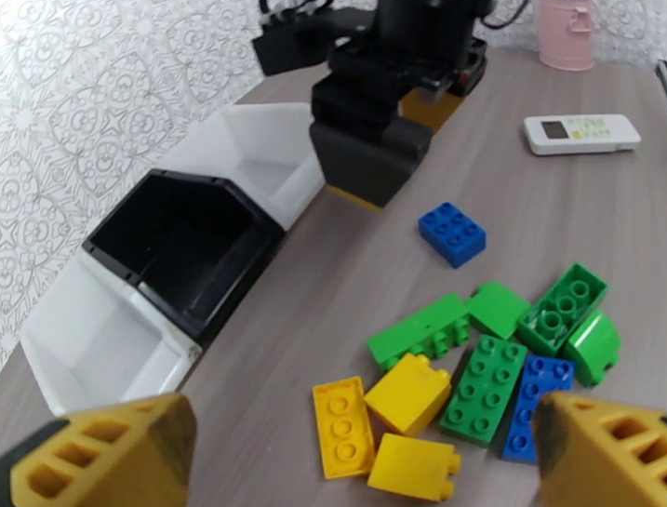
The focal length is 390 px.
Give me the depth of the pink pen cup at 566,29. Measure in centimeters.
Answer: 39 cm
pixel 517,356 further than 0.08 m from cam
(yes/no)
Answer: yes
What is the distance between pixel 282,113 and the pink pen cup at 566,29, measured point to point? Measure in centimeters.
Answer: 40 cm
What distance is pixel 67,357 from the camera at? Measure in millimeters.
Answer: 326 mm
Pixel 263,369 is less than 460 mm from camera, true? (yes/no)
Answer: yes
